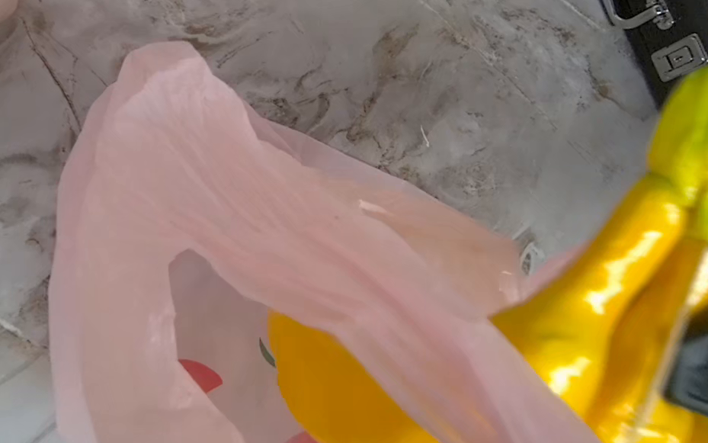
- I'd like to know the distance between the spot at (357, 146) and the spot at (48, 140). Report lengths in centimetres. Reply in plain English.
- The 3D distance between the spot at (357, 146) and the spot at (48, 140) comes to 22.0cm.
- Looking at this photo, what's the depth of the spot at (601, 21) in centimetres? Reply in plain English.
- The distance between the lens and the spot at (601, 21) is 56.6cm.
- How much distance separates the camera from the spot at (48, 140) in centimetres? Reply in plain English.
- The camera sees the spot at (48, 140) at a depth of 28.5cm.
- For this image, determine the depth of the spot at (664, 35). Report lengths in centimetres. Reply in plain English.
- The range from the camera to the spot at (664, 35) is 55.0cm.
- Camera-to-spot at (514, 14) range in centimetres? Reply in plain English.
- The depth of the spot at (514, 14) is 50.9cm.
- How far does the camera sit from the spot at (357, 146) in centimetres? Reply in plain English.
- From where the picture was taken, the spot at (357, 146) is about 39.8cm away.
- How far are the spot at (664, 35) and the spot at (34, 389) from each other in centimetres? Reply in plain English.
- As the crow flies, the spot at (664, 35) to the spot at (34, 389) is 60.2cm.
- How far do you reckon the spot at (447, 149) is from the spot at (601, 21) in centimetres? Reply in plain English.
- The spot at (447, 149) and the spot at (601, 21) are 24.6cm apart.
